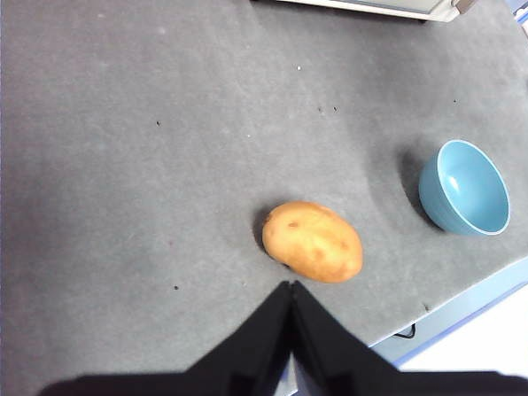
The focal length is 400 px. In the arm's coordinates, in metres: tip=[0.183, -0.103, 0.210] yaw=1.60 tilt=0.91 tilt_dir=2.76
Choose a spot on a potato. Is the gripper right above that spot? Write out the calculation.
Potato: at (306, 235)
Where the gripper would land: (157, 368)
Offset right in the picture ≈ 0.099 m
Offset up in the picture ≈ 0.106 m
Picture right, in the arm's axes = (cos(yaw), sin(yaw)) = (cos(1.60), sin(1.60)) = (-0.029, 1.000)
Picture up, in the arm's axes = (-sin(yaw), cos(yaw)) = (-1.000, -0.029)
Move = offset right × picture right + offset up × picture up = 0.099 × (-0.029, 1.000) + 0.106 × (-1.000, -0.029) = (-0.109, 0.096) m
Target = tip + move = (0.183, -0.103) + (-0.109, 0.096) = (0.074, -0.007) m
Distance to move = √((-0.109)² + 0.096²) = 0.145 m
Lined up (within 0.02 m)? 0.145 ≥ 0.02, so no
